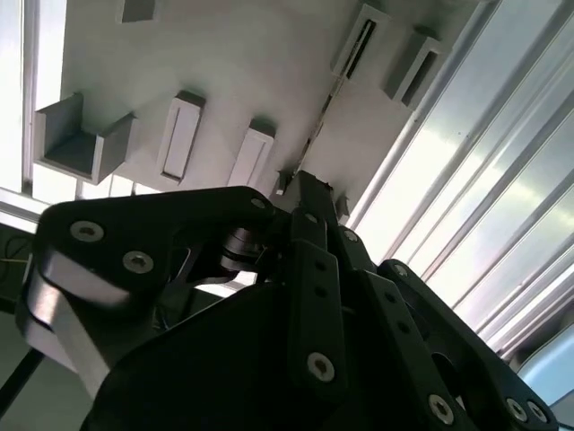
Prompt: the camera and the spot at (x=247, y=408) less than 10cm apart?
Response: yes

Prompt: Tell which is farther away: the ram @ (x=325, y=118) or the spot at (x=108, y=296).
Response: the ram @ (x=325, y=118)

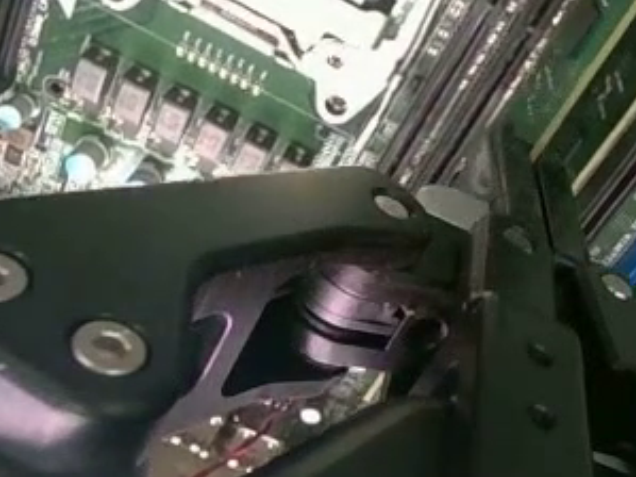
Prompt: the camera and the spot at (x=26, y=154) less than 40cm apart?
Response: yes

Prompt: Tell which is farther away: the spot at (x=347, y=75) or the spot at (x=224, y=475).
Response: the spot at (x=224, y=475)

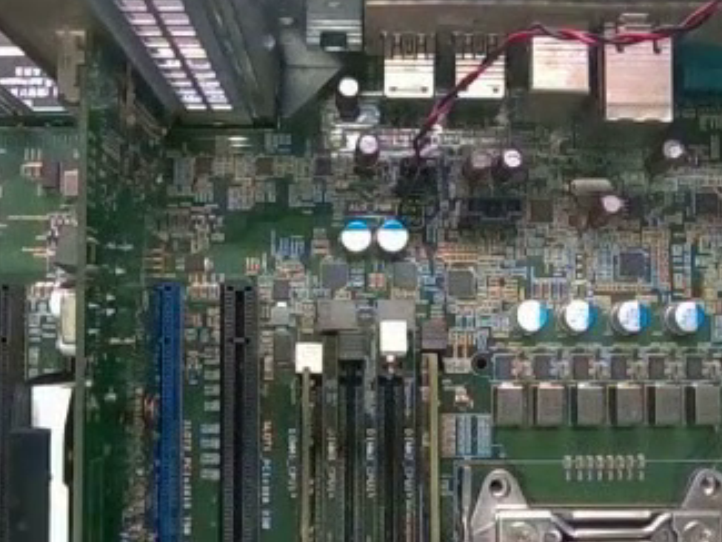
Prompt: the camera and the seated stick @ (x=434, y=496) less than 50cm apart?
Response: yes

